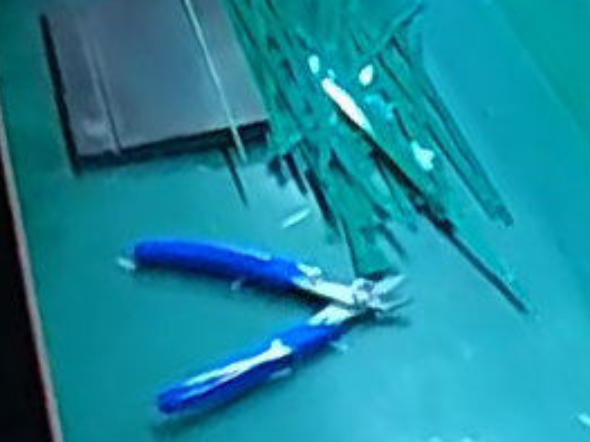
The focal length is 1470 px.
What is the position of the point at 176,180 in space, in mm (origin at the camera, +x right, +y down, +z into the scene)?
(-61, -21, 765)

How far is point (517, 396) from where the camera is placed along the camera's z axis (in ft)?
2.118

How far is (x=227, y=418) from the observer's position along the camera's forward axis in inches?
25.19

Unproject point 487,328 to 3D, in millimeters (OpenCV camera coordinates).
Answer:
(89, 50, 680)

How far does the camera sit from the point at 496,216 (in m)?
0.742

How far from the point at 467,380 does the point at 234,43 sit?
279 mm

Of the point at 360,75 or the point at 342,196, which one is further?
the point at 360,75

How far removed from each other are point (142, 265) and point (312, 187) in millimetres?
103

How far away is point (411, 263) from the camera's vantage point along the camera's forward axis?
28.11 inches

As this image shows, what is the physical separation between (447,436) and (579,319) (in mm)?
105

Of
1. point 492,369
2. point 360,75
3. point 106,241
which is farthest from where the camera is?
point 360,75

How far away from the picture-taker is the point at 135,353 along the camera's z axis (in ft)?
2.220

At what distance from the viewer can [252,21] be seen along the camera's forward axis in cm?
86.6

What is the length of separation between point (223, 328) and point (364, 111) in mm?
178

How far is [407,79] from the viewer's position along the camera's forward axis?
0.836 metres

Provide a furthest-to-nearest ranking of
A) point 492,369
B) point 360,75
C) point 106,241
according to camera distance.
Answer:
point 360,75
point 106,241
point 492,369

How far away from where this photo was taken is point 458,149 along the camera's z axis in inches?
31.05

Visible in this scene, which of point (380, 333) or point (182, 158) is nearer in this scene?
point (380, 333)

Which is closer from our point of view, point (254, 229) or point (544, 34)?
point (254, 229)

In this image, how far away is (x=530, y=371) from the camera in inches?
25.93

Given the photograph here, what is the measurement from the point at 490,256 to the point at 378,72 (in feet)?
0.508

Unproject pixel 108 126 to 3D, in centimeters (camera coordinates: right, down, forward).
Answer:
(-9.7, -4.9, 78.1)

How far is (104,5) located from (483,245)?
29.0cm
